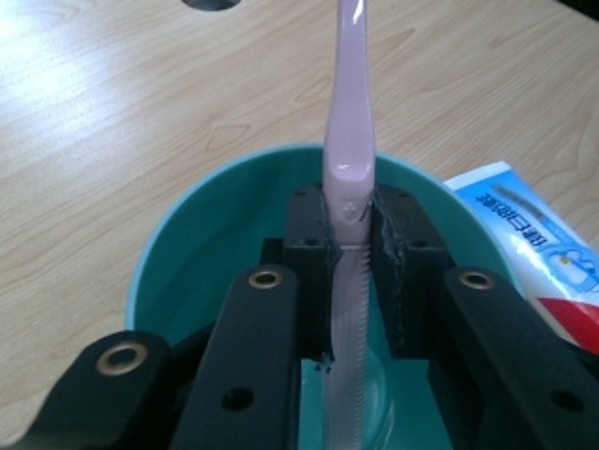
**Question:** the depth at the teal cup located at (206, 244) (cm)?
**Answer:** 11.7

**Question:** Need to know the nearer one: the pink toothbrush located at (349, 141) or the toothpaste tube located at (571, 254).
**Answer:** pink toothbrush

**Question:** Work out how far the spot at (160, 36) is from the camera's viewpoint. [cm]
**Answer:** 29.3

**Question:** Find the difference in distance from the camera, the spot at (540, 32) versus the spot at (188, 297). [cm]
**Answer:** 21.6

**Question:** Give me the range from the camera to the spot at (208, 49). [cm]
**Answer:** 28.9

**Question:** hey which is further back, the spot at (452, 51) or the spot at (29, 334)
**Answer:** spot at (452, 51)

